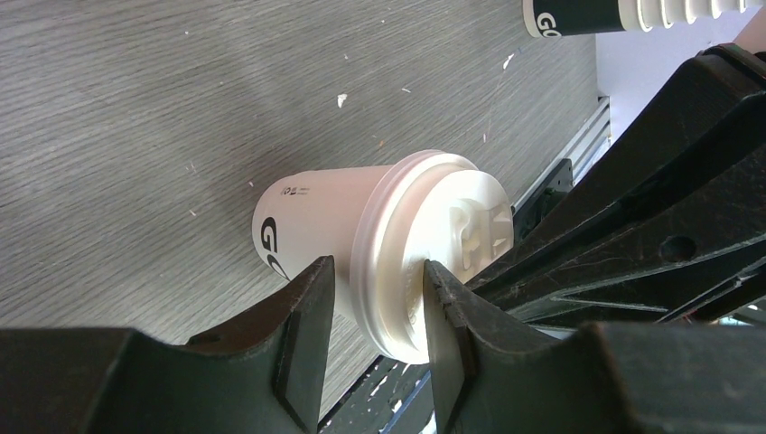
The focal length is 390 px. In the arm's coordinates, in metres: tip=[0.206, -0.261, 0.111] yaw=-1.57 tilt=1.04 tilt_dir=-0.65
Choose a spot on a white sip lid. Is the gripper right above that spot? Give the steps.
White sip lid: at (437, 210)
Where the gripper would land: (295, 247)
Error right in the picture ≈ 0.016 m
Error up in the picture ≈ 0.021 m
Picture right, in the arm's axes = (cos(yaw), sin(yaw)) = (cos(-1.57), sin(-1.57)) = (0.001, -1.000)
Picture up, in the arm's axes = (-sin(yaw), cos(yaw)) = (1.000, 0.001)
Move = error right · picture right + error up · picture up = 0.016 · (0.001, -1.000) + 0.021 · (1.000, 0.001) = (0.021, -0.016) m
New position = tip + move = (0.206, -0.261) + (0.021, -0.016) = (0.227, -0.277) m
Length of the move = √(0.021² + (-0.016)²) = 0.026 m
Lined up (within 0.02 m)? 0.026 ≥ 0.02, so no
